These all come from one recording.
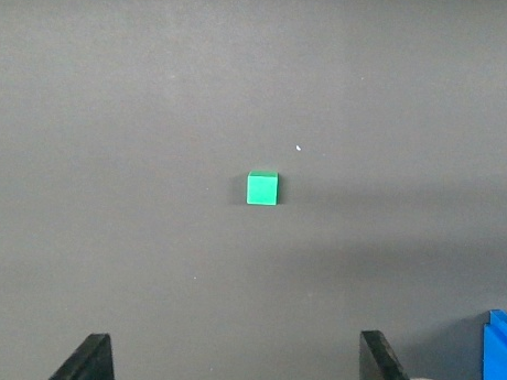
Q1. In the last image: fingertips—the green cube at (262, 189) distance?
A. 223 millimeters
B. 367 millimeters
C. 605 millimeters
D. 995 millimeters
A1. B

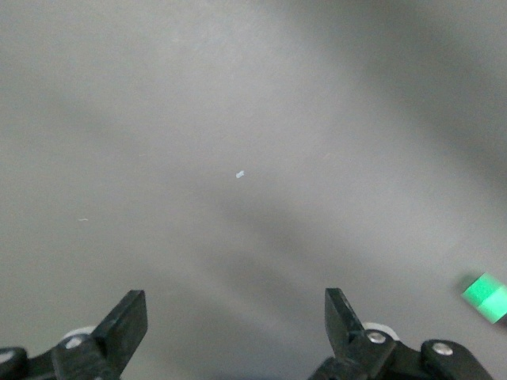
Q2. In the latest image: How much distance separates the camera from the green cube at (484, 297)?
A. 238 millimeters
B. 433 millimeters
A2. B

